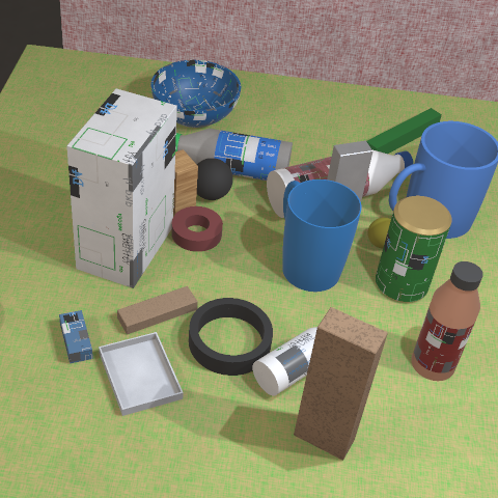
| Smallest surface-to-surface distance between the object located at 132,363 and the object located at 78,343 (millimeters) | 9 |
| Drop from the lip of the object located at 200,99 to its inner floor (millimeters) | 54 |
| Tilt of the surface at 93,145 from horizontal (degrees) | 0 |
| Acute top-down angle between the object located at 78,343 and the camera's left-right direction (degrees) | 71 |
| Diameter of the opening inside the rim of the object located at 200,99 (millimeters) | 125 |
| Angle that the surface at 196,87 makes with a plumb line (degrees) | 42 |
